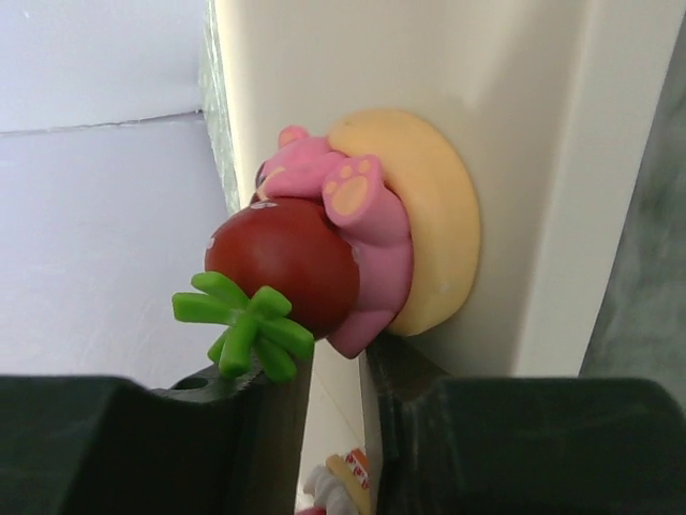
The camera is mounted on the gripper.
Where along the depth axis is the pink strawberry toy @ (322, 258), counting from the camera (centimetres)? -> Estimated at 8.5 cm.
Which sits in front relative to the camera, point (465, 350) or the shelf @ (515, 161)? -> The shelf @ (515, 161).
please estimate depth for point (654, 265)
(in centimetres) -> Maybe 8.6 cm.
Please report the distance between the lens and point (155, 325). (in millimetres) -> 478 mm or so.
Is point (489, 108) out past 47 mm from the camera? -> Yep.
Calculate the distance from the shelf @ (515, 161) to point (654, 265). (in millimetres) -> Looks like 38 mm.
